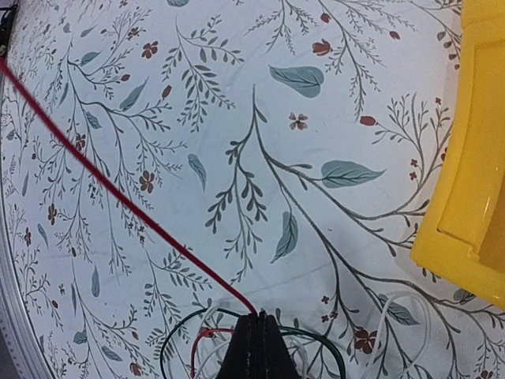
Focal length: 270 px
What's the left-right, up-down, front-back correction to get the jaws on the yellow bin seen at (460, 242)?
0.073m to the right, 0.037m up and 0.002m back to reach the yellow bin seen at (460, 242).

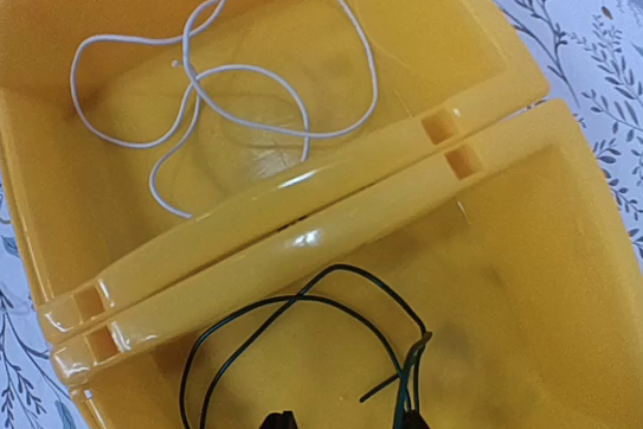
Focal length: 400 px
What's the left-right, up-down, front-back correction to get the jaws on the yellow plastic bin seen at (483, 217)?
0.055m to the right, 0.025m up and 0.072m forward to reach the yellow plastic bin seen at (483, 217).

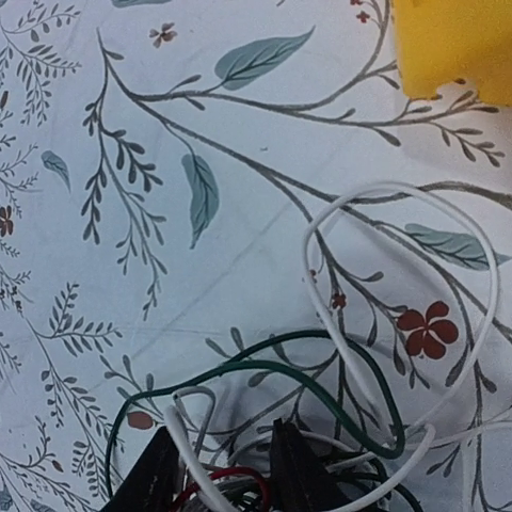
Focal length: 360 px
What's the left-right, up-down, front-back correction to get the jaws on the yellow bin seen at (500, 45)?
0.040m to the right, 0.099m up and 0.016m back to reach the yellow bin seen at (500, 45).

